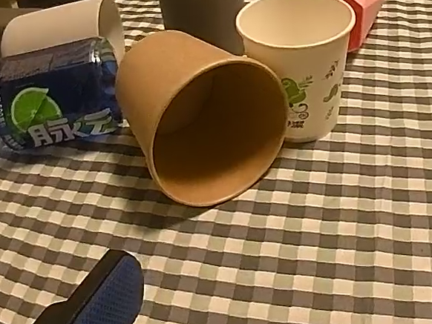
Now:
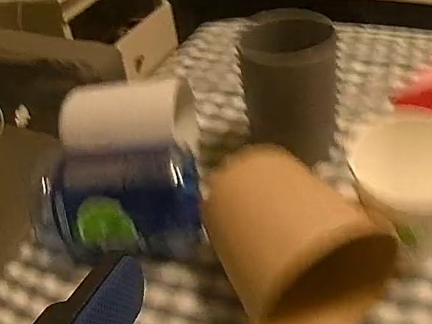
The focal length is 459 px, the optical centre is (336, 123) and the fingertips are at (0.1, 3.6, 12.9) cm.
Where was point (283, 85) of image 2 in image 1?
out of view
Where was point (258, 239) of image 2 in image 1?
[154, 85]
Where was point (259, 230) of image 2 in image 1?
[155, 79]
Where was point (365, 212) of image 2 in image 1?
[247, 58]
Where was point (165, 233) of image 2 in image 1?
[88, 118]
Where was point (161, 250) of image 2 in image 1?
[85, 137]
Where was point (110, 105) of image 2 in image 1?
[44, 19]
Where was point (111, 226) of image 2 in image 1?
[39, 111]
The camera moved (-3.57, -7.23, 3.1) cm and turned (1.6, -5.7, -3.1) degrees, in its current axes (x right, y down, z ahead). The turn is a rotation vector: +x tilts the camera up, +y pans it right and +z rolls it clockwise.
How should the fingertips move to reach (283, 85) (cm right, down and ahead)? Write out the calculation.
In image 1: out of view, so can't triangulate
Depth by eye ≈ 29.7 cm
Right of the camera = (x − centre x) × depth ÷ focal length = (283 − 336) × 29.7 ÷ 459 = -3.4 cm
Down from the camera = (y − centre y) × depth ÷ focal length = (85 − 123) × 29.7 ÷ 459 = -2.5 cm
From the fingertips = (right, down, depth) − fingertips = (-3.4, -2.5, 29.7) − (0.1, 3.6, 12.9) = (-3.5, -6.1, 16.8) cm
Between the fingers? no
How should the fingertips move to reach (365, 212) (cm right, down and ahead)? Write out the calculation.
In image 1: (247, 58)
Lens distortion: small
Without the rotation = (247, 58) rotated by (-1.6, 5.7, 3.1) degrees = (297, 68)
Parallax in y = 68 − 212 = -144 px
Pixels from centre = 68 − 123 = -55 px
Depth = (focal length × move down − pixels from centre × move ahead) ÷ parallax = (459 × (-7.23) − (-55) × 3.1) ÷ (-144) = (-3318.57 − (-170.5)) ÷ (-144) = -3148.07 ÷ (-144) = 21.9 cm
Right of the camera = (x − centre x) × depth ÷ focal length = (365 − 336) × 21.9 ÷ 459 = 1.4 cm
Down from the camera = (y − centre y) × depth ÷ focal length = (212 − 123) × 21.9 ÷ 459 = 4.2 cm
From the fingertips = (right, down, depth) − fingertips = (1.4, 4.2, 21.9) − (0.1, 3.6, 12.9) = (1.3, 0.6, 9.0) cm
Between the fingers? no
